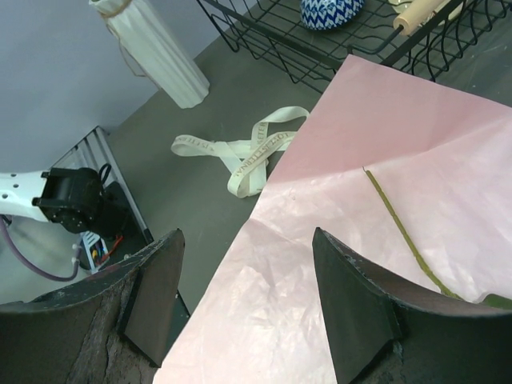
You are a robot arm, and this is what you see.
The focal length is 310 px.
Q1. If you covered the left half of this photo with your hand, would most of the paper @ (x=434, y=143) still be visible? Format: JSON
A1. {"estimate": "yes"}

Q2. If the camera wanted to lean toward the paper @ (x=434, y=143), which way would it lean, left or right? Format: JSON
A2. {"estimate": "right"}

